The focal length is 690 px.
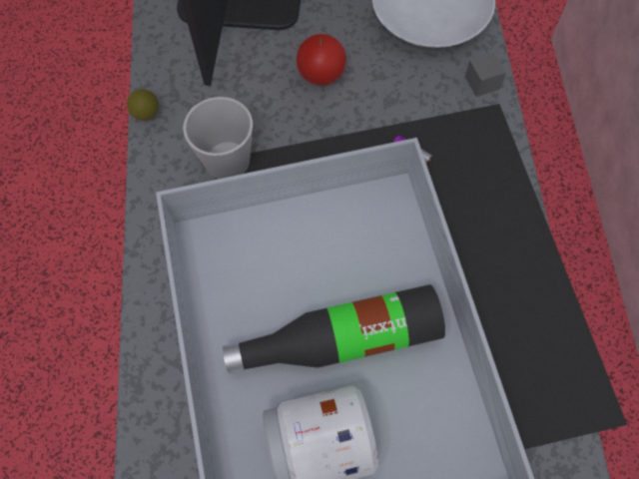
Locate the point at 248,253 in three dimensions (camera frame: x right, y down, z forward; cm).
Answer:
(-8.4, 1.7, 81.0)

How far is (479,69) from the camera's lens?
87.6 centimetres

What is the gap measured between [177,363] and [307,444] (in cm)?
19.8

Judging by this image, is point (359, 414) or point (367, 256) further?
point (367, 256)

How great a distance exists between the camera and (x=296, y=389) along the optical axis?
74.4 cm

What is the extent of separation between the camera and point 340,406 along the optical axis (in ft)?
2.15

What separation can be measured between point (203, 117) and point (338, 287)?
260mm

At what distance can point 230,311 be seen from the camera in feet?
2.56

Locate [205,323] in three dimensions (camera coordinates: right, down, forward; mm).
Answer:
(-128, 95, 776)

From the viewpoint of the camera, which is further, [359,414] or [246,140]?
[246,140]

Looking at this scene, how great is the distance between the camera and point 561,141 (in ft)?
5.15

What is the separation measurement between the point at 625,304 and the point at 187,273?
0.99 metres

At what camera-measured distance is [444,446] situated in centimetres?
71.7

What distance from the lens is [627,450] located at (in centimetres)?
129.1

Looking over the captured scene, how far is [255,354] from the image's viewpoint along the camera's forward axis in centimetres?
71.5

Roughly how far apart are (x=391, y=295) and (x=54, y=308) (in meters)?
0.93

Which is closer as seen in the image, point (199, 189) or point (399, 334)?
point (399, 334)
